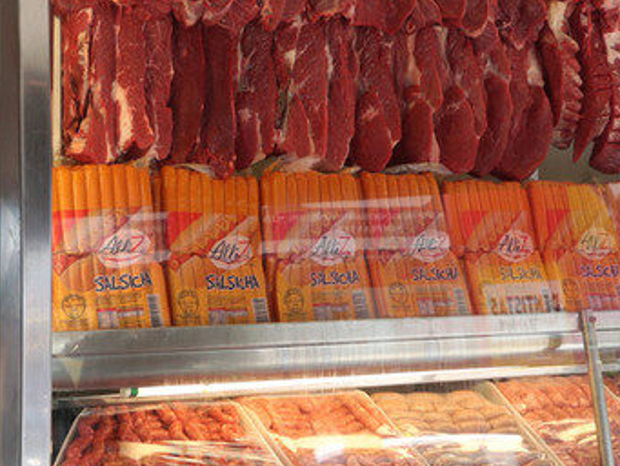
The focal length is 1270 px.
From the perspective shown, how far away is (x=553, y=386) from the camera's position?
10.2 feet

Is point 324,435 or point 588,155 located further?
point 588,155

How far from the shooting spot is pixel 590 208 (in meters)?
3.29

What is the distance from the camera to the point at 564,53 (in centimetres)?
333

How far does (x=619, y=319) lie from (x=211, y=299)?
110cm

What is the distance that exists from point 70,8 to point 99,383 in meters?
0.75

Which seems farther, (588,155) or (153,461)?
(588,155)

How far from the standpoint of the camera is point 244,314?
268 cm

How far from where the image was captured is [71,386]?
234 centimetres

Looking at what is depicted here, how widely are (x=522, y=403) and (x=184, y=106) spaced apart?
3.51 feet

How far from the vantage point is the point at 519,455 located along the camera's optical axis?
2951 millimetres

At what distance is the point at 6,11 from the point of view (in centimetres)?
218

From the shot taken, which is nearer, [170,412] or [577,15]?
[170,412]

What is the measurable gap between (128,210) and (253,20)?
1.78 feet

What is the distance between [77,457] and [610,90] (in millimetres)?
1716

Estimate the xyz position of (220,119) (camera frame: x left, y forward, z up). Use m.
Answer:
(0.20, 2.80, 0.25)

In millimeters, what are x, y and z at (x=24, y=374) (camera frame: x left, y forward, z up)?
(492, 2144, -243)

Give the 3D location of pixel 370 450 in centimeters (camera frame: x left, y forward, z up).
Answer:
(-13, 280, -48)

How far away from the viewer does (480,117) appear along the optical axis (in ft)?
10.5

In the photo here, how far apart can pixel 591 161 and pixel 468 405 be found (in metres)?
0.82

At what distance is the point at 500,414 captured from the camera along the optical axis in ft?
9.85
